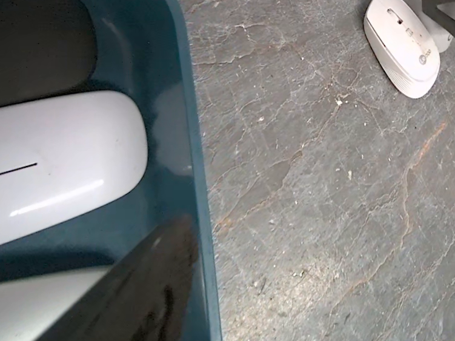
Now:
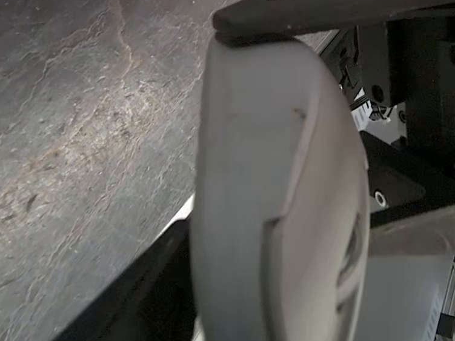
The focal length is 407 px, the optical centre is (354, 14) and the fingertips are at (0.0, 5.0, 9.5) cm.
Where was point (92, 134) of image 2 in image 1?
[382, 277]
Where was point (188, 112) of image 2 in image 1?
[436, 283]
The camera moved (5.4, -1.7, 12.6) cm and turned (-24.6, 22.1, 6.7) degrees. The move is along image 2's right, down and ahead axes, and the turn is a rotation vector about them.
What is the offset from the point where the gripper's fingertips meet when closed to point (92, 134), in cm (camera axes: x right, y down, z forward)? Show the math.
Match in image 1: (382, 277)
Lens distortion: small
With the camera's turn undone = (382, 277) rotated by (24.6, -22.1, -6.7) degrees = (245, 81)
Shift in x = 245 - 92 = 153 px
Pixels from centre = 245 - 354 = -109 px
Depth = (focal length * move right - pixels from centre * move ahead) / shift = (407 * 5.4 - (-109) * 12.6) / 153 = (2197.8 - (-1373.4)) / 153 = 3571.2 / 153 = 23.3 cm
Right of the camera ≈ -15.0 cm
Down from the camera ≈ 6.4 cm
From the fingertips = (right, down, depth) - fingertips = (-15.0, 6.4, 23.3) - (0.0, 5.0, 9.5) = (-15.0, 1.4, 13.8) cm
Between the fingers? no
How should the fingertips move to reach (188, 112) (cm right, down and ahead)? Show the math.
Match in image 1: (436, 283)
Lens distortion: small
With the camera's turn undone = (436, 283) rotated by (24.6, -22.1, -6.7) degrees = (291, 74)
Shift in x = 291 - 188 = 103 px
Pixels from centre = 291 - 354 = -63 px
Depth = (focal length * move right - pixels from centre * move ahead) / shift = (407 * 5.4 - (-63) * 12.6) / 103 = (2197.8 - (-793.8)) / 103 = 2991.6 / 103 = 29.0 cm
Right of the camera ≈ -11.8 cm
Down from the camera ≈ 6.6 cm
From the fingertips = (right, down, depth) - fingertips = (-11.8, 6.6, 29.0) - (0.0, 5.0, 9.5) = (-11.8, 1.6, 19.5) cm
Between the fingers? no
